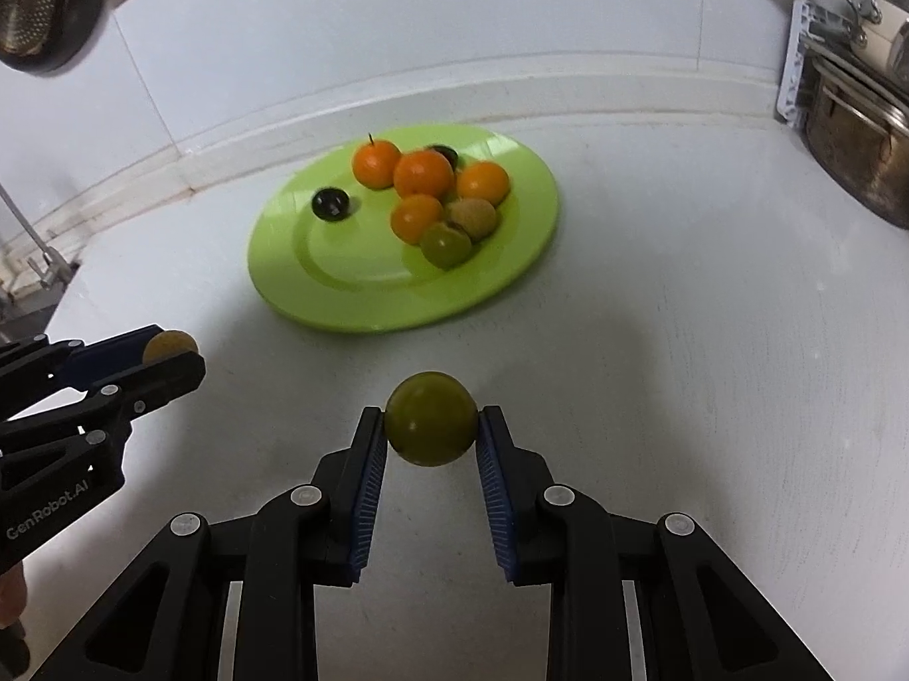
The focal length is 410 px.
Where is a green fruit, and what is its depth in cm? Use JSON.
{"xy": [430, 416], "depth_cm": 10.7}
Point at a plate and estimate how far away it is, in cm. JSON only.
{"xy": [345, 275], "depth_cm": 25.1}
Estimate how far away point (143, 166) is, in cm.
37.8
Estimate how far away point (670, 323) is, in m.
0.193
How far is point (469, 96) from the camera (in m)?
0.344
